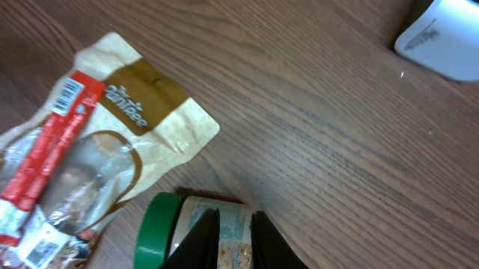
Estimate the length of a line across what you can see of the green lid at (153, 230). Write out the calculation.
Physical span ~ 2.3 cm
Opposite edges: (141, 227), (170, 235)
Span in the image = sqrt((170 - 141)**2 + (235 - 227)**2) = 30 px
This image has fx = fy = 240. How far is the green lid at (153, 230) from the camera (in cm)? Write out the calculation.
Depth = focal length * physical span / span in the image = 240 * 2.3 / 30 = 18.4 cm
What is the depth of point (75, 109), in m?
0.213
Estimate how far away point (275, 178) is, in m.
0.237
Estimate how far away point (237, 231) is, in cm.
17.5
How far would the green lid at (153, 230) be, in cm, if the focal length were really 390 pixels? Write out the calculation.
Depth = focal length * physical span / span in the image = 390 * 2.3 / 30 = 29.9 cm
